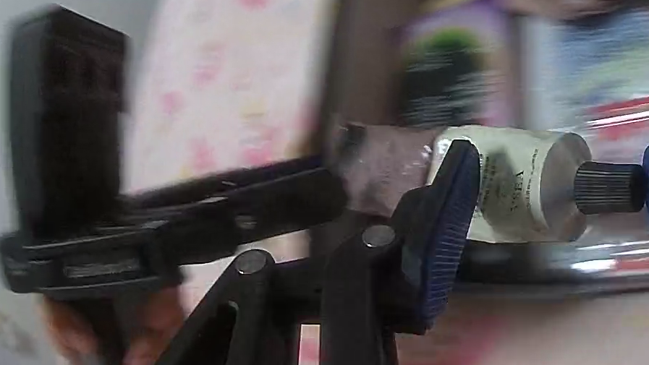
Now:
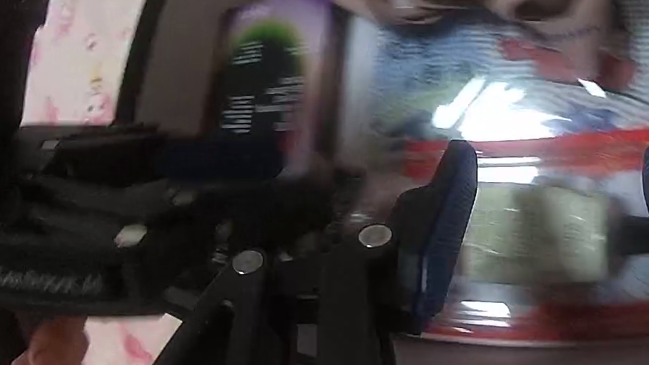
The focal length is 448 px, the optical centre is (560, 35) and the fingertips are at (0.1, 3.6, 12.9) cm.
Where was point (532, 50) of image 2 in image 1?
out of view
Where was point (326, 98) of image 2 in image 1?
[513, 85]
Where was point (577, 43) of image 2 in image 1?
out of view
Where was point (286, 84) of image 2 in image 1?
[470, 79]
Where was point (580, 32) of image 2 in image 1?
out of view
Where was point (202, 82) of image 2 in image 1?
[377, 94]
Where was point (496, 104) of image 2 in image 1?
out of view
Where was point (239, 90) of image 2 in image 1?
[417, 93]
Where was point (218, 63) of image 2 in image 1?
[392, 74]
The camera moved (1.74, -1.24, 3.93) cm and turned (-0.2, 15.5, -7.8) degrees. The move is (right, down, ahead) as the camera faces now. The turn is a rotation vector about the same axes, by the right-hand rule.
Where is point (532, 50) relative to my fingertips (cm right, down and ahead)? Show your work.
Match in image 1: out of view, so can't triangulate
Depth ≈ 18.1 cm
Right of the camera = (x - centre x) × depth / focal length = (532 - 560) × 18.1 / 448 = -1.1 cm
Down from the camera = (y - centre y) × depth / focal length = (50 - 35) × 18.1 / 448 = 0.6 cm
Offset = (right, down, depth) - fingertips = (-1.1, 0.6, 18.1) - (0.1, 3.6, 12.9) = (-1.2, -3.0, 5.2) cm
Between the fingers? no
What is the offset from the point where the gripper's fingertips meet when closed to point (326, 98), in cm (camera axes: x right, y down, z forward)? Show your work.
Match in image 1: (513, 85)
Lens distortion: too large to triangulate
Depth ≈ 19.1 cm
Right of the camera ≈ -11.2 cm
Down from the camera ≈ 3.0 cm
Offset = (right, down, depth) - fingertips = (-11.2, 3.0, 19.1) - (0.1, 3.6, 12.9) = (-11.3, -0.6, 6.2) cm
Between the fingers? no
